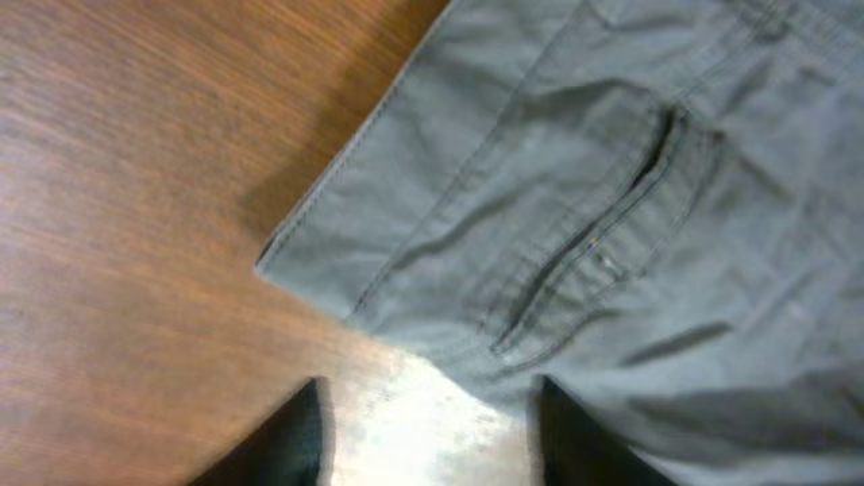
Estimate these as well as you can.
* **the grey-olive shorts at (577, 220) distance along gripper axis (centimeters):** 9.7
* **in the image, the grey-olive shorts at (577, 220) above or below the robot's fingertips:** above
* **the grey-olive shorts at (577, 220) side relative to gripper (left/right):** right
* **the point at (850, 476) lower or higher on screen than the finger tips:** lower
